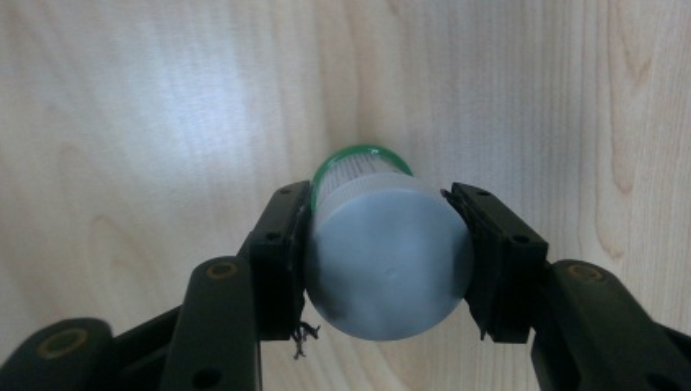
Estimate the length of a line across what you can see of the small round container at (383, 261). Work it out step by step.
Real span ~ 3.7 cm
Edges: (309, 236), (471, 253)
Apparent span = sqrt((471 - 309)**2 + (253 - 236)**2) = 163 px
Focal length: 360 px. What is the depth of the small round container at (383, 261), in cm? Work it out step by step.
Distance from the camera = focal length * real span / apparent span = 360 * 3.7 / 163 = 8.2 cm
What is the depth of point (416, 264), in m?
0.08
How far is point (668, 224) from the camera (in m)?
0.16
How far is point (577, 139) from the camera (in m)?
0.15
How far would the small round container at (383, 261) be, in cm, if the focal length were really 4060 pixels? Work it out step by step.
Distance from the camera = focal length * real span / apparent span = 4060 * 3.7 / 163 = 92.2 cm
